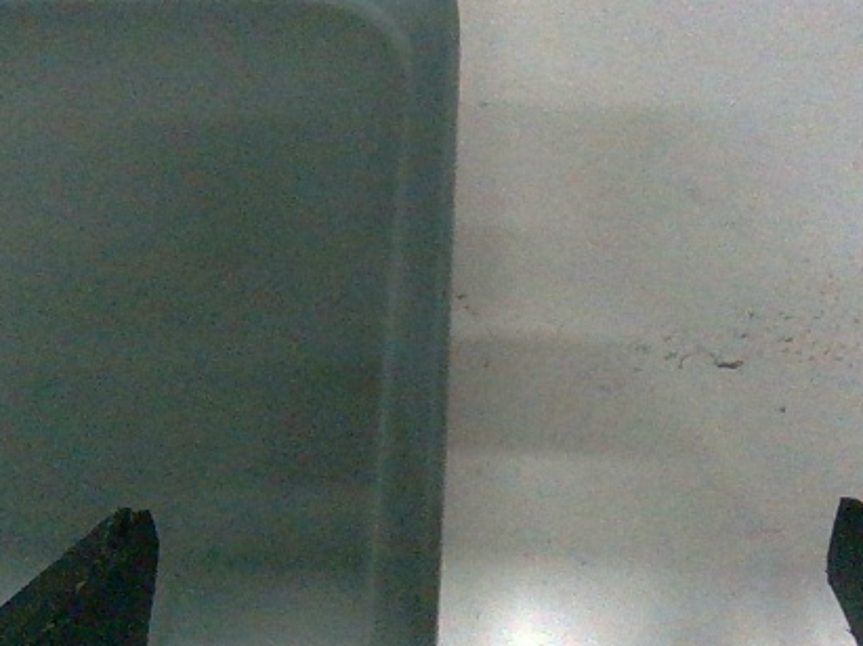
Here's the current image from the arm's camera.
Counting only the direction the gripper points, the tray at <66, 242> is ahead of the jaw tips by 5.8 cm.
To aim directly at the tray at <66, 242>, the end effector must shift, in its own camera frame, up.
